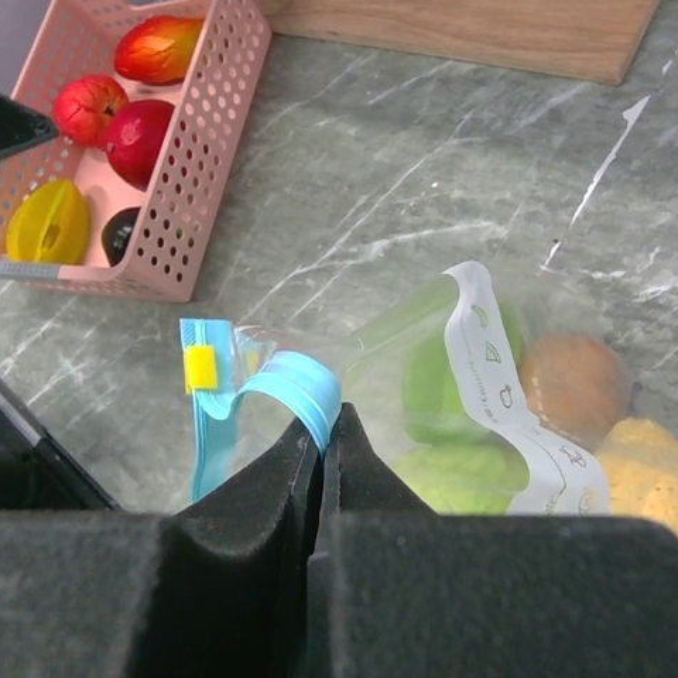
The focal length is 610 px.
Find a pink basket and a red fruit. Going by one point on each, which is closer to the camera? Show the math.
Pink basket: at (219, 119), depth ≈ 49.3 cm
Red fruit: at (89, 99), depth ≈ 54.3 cm
Depths: 49.3 < 54.3
Closer: pink basket
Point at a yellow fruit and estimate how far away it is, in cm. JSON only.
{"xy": [48, 225], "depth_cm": 52.9}
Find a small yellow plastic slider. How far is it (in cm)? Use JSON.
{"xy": [198, 353], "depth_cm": 19.0}
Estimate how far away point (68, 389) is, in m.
0.518
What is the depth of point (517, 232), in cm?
40.1
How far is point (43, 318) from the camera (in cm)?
56.1
